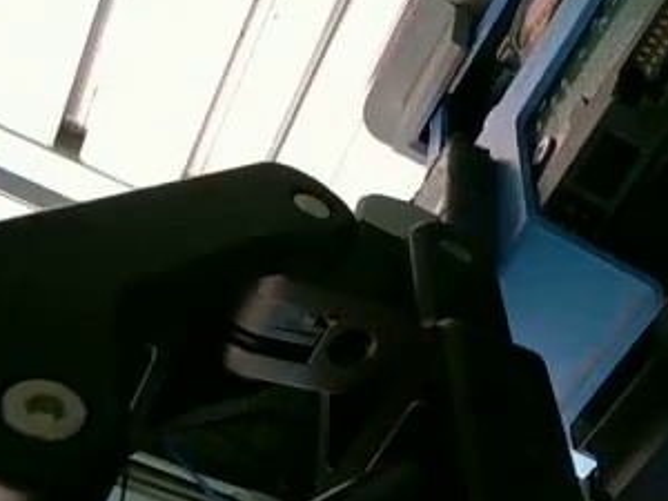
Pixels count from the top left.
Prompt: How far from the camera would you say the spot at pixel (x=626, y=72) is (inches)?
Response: ~4.6 in.

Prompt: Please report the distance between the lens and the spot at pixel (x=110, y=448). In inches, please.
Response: ~2.9 in.

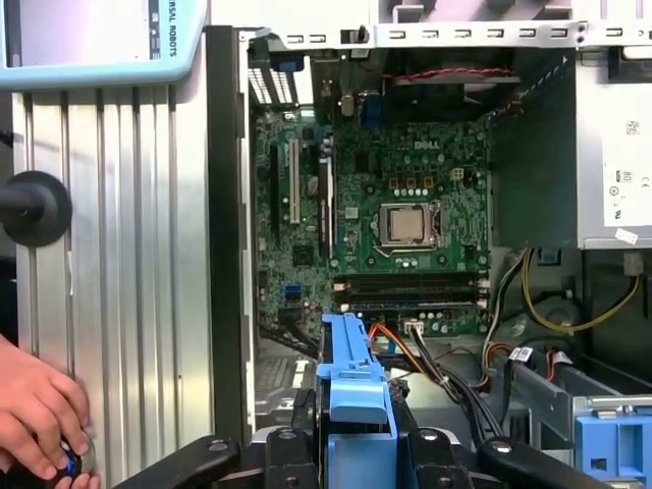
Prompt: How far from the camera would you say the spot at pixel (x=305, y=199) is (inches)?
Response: ~16.6 in.

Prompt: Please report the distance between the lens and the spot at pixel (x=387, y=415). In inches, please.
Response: ~4.9 in.

